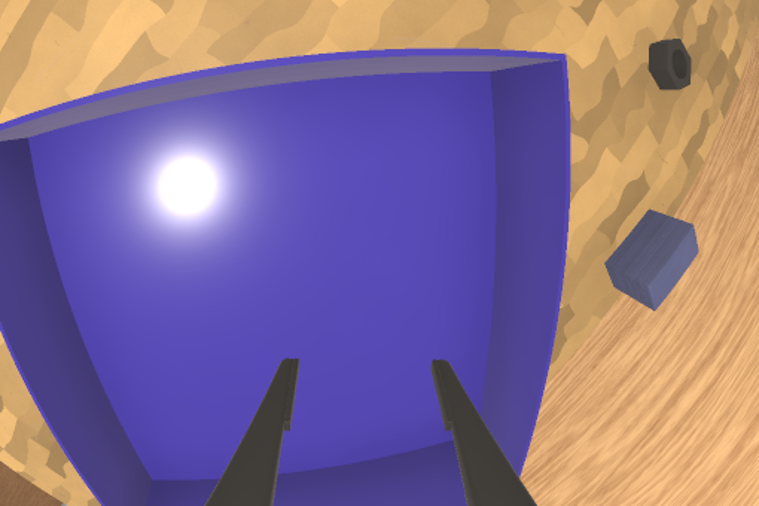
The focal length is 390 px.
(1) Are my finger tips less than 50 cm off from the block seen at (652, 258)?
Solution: yes
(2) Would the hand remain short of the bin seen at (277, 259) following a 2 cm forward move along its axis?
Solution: yes
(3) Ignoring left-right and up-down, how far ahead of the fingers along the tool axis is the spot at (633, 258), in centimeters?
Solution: 7.6
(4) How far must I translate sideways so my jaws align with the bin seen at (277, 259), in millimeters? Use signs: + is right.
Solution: -40
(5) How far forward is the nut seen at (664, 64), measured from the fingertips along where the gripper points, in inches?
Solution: 3.8
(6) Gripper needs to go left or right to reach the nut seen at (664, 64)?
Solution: right
